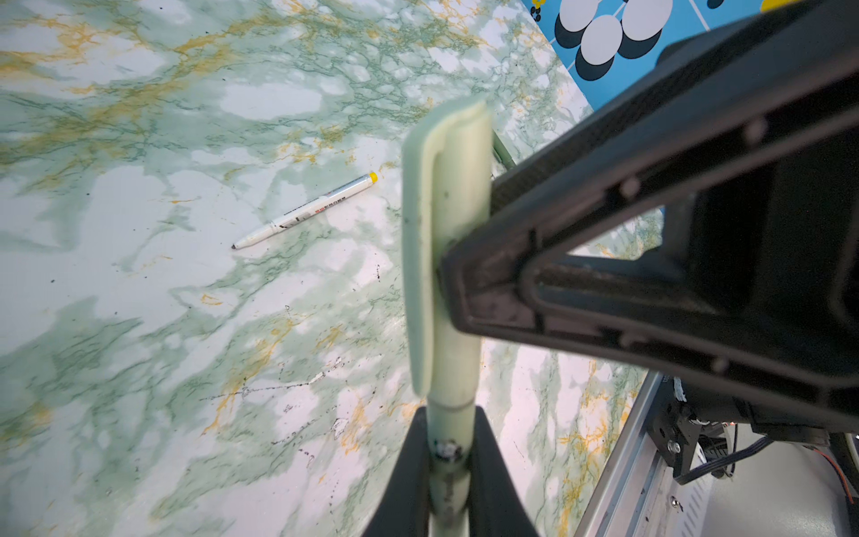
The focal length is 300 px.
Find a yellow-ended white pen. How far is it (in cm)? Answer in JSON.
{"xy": [302, 212], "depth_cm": 24.0}
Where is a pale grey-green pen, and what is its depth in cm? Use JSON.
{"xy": [447, 488], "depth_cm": 7.4}
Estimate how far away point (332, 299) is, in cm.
23.7
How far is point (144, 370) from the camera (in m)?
0.175
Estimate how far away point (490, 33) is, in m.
0.500
